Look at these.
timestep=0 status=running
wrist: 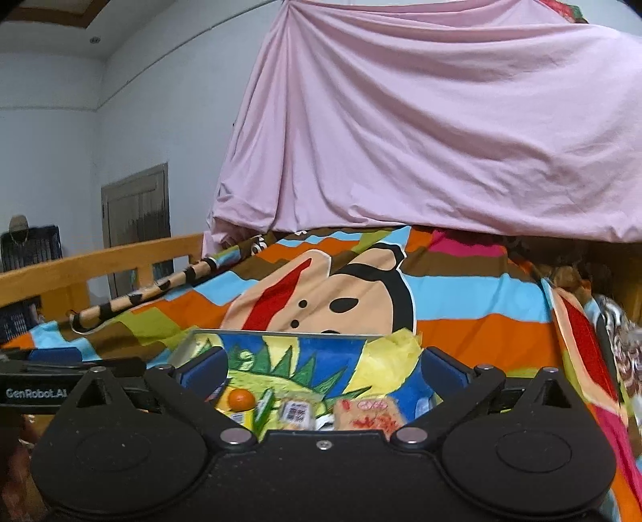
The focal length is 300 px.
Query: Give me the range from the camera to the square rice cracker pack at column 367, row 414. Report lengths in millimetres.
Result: About 293 millimeters
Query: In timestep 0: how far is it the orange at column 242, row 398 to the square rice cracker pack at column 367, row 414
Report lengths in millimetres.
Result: About 143 millimeters
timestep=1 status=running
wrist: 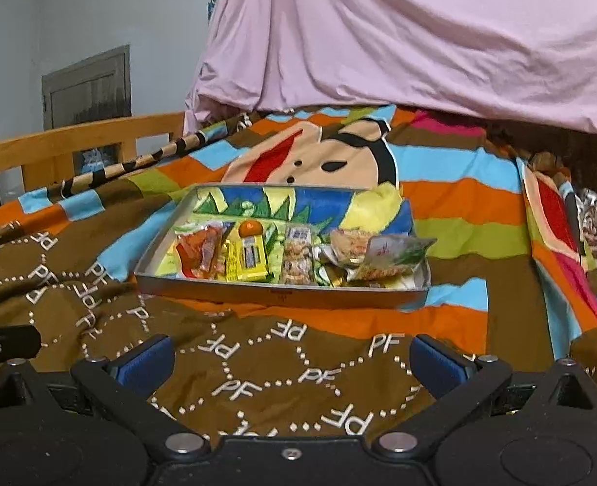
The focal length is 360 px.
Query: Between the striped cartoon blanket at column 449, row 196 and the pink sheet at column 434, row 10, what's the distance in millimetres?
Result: About 443 millimeters
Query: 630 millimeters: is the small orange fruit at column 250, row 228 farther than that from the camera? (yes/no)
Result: No
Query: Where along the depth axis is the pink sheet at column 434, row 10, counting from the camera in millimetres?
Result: About 640 millimeters
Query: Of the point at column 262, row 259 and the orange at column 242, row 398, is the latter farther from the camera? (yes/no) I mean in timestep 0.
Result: No
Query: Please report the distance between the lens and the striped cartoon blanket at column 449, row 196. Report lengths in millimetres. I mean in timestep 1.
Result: About 554 millimeters
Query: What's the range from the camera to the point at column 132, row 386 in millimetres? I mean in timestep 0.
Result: About 73 millimeters
